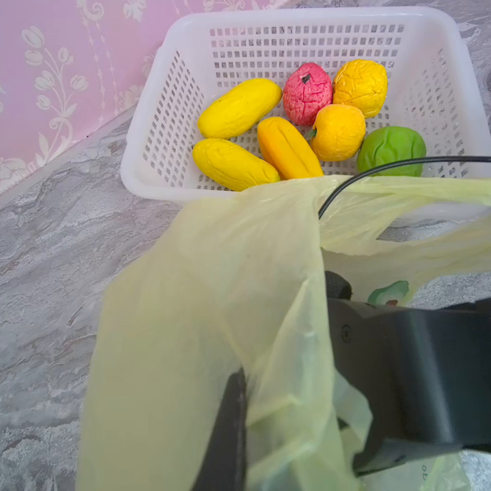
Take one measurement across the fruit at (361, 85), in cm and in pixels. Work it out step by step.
Physical size ≈ 6.6 cm
Edge pixels: (336, 74), (385, 96)
Size in the image = √((385 - 336)² + (96 - 74)²) = 54 px
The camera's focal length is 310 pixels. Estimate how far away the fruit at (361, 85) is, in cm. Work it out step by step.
Distance from the camera = focal length · physical size / size in the image = 310 · 6.6 / 54 = 37.9 cm
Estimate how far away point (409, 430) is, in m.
0.092
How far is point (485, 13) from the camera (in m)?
0.503
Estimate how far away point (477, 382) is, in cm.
10.0
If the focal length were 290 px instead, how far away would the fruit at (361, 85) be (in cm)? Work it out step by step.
Distance from the camera = focal length · physical size / size in the image = 290 · 6.6 / 54 = 35.4 cm
